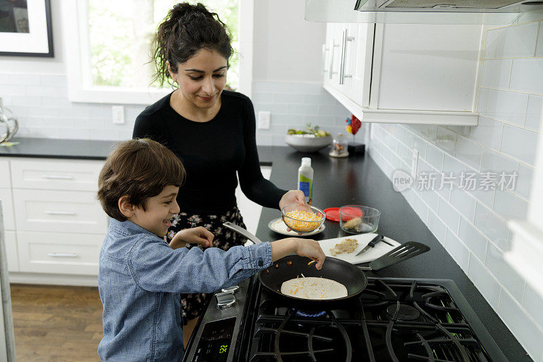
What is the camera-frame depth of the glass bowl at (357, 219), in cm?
179.6
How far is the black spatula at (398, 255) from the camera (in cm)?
145.6
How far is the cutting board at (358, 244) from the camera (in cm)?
163.3
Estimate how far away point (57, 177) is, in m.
3.076
